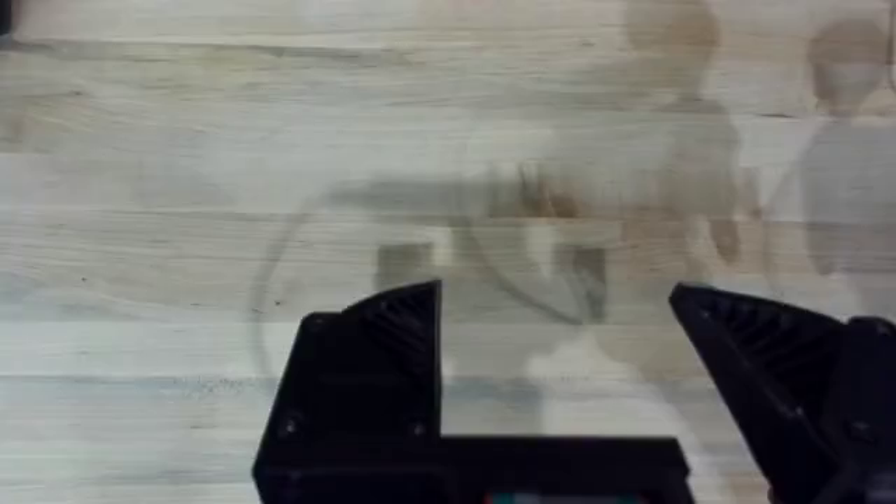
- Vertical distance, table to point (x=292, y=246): 0mm.
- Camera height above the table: 438mm.
